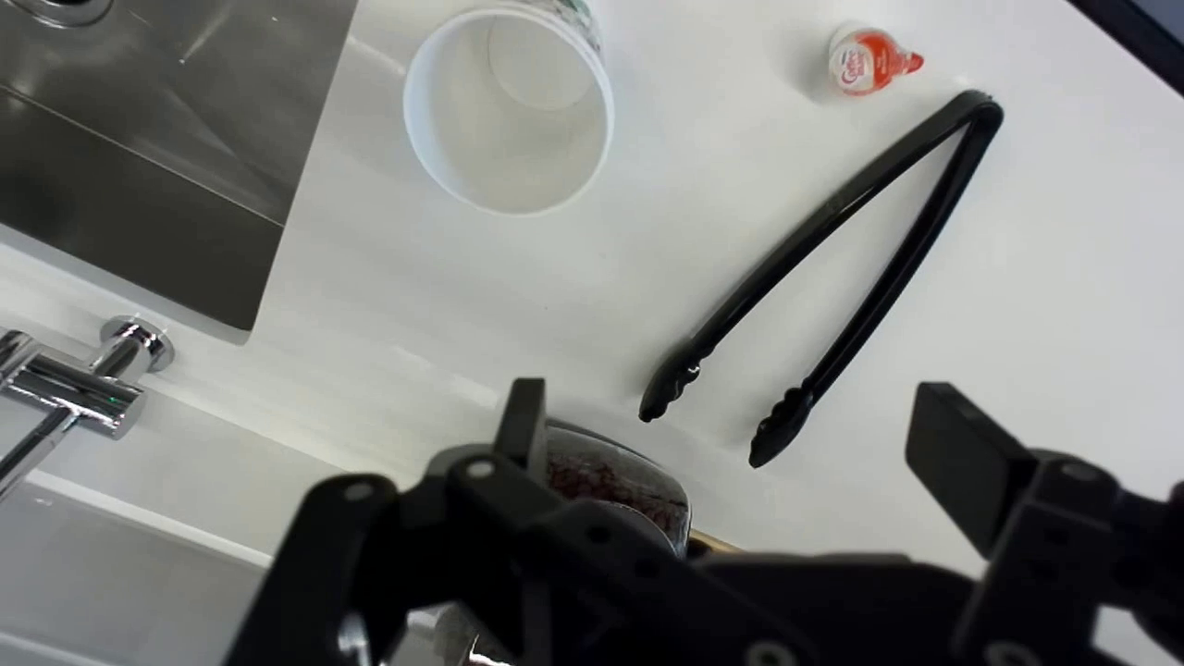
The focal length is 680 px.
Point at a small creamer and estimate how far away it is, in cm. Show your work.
Pixel: (865, 63)
Edge pixels: (834, 41), (892, 81)
Size in the image = √((892 - 834)² + (81 - 41)²) = 70 px
Real size ≈ 3.7 cm
Distance = focal length · real size / size in the image = 680 · 3.7 / 70 = 35.9 cm
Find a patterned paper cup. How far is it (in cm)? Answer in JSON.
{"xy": [509, 111], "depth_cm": 37.1}
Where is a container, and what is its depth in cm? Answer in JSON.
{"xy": [610, 472], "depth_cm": 50.2}
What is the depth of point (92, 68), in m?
0.576
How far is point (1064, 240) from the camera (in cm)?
42.7
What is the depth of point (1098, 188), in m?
0.404
